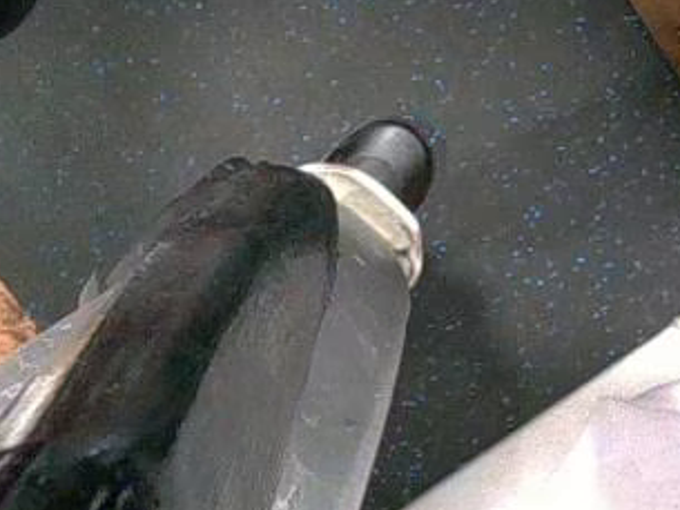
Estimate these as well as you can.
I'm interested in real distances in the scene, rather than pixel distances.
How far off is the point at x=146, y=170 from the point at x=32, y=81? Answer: 9.7 centimetres
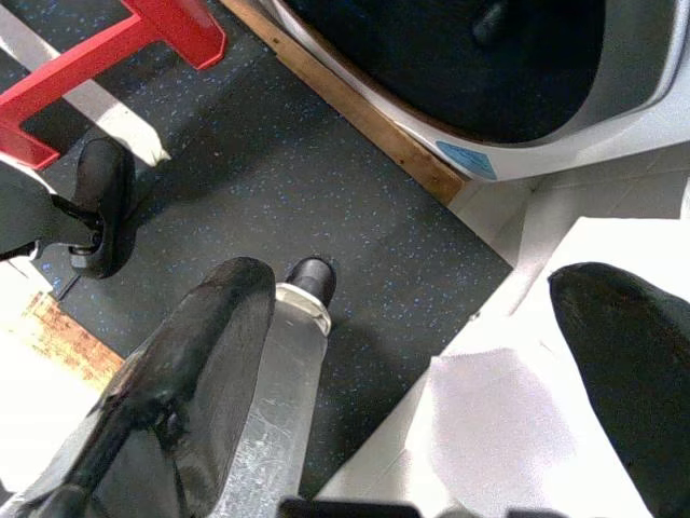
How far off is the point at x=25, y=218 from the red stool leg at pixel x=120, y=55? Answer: 23.7 centimetres
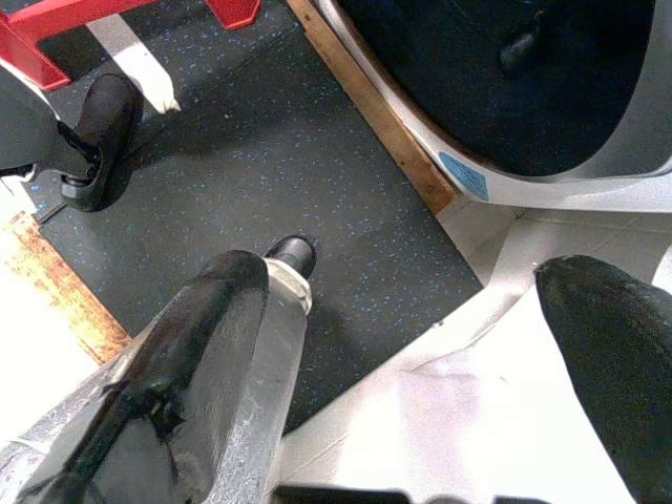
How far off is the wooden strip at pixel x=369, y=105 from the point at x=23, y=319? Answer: 65.6 centimetres
